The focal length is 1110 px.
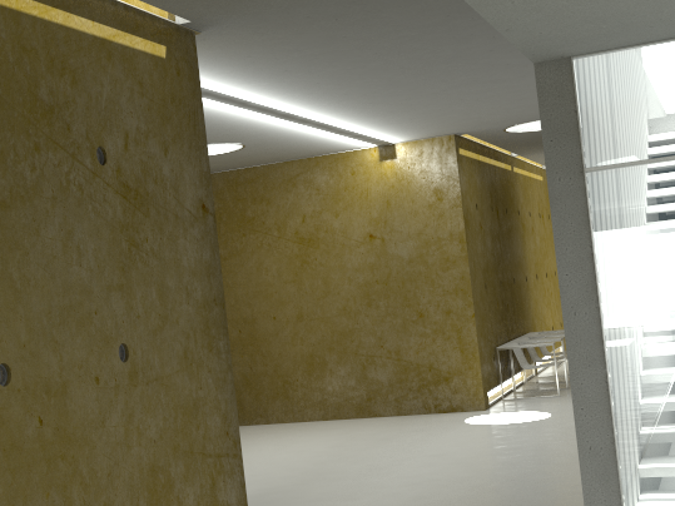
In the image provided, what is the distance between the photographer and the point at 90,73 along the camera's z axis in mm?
5557

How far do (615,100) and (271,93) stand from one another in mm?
3971

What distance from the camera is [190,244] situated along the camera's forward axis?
6.39m

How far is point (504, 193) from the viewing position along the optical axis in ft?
52.3

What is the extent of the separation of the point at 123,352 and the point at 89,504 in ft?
2.73

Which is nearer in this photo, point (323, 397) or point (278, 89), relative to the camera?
point (278, 89)

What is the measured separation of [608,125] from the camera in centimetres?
576

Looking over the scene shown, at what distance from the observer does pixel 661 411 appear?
569cm

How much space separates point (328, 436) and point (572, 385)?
6828 millimetres

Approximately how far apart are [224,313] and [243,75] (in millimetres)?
2322

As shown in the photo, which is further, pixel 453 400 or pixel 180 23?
pixel 453 400

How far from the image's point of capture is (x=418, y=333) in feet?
44.2

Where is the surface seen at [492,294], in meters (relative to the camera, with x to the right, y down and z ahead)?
(1.99, 0.54, 14.38)

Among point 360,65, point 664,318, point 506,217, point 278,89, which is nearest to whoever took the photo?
point 664,318

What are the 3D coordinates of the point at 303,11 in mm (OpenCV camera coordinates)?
(-203, -1427, 6626)

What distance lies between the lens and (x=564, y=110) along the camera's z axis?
19.1 ft

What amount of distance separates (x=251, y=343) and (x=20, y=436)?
31.4 feet

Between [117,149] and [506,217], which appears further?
[506,217]

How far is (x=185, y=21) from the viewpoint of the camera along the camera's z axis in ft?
21.4

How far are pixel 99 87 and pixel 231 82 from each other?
9.59ft

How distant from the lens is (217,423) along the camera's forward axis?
6436mm

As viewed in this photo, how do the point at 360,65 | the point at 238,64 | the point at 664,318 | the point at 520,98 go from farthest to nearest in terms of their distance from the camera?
the point at 520,98
the point at 360,65
the point at 238,64
the point at 664,318

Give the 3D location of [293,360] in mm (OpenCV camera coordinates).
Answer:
(-556, 1355, 14002)
